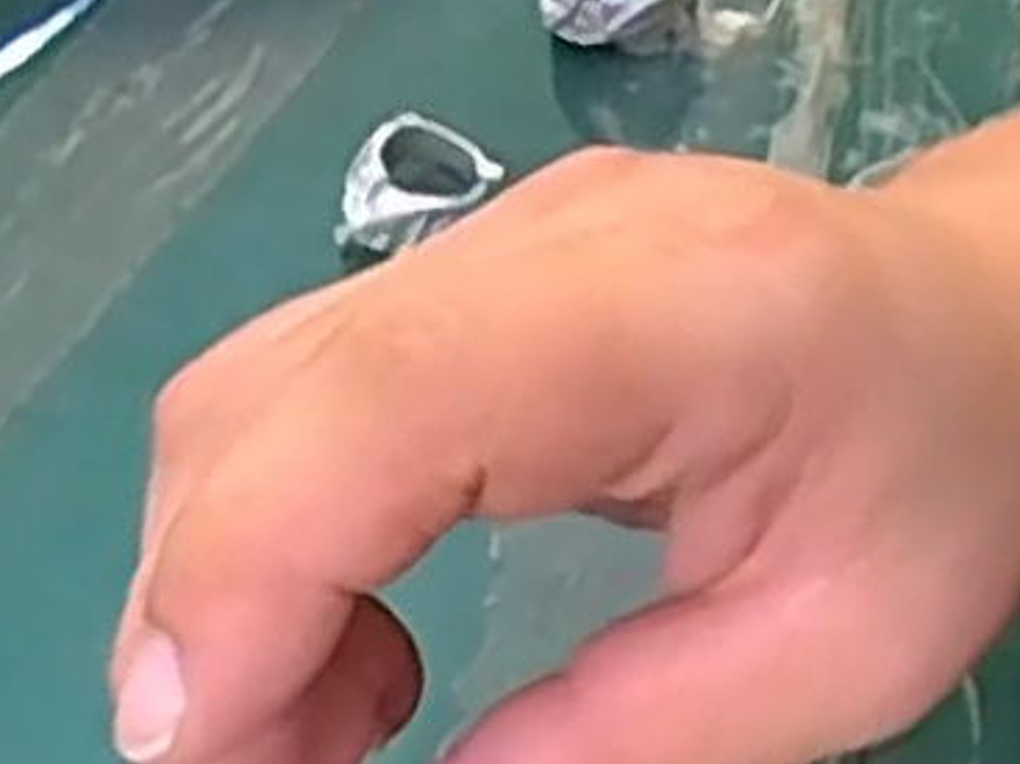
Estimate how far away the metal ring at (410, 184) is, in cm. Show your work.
Edges: (335, 242), (487, 152)
Physical size ≈ 3.1 cm
Size in pixels = √((487 − 335)² + (242 − 152)²) = 177 px
Focal length ≈ 1910 px
Depth = focal length × physical size / size in pixels = 1910 × 3.1 / 177 = 33.5 cm
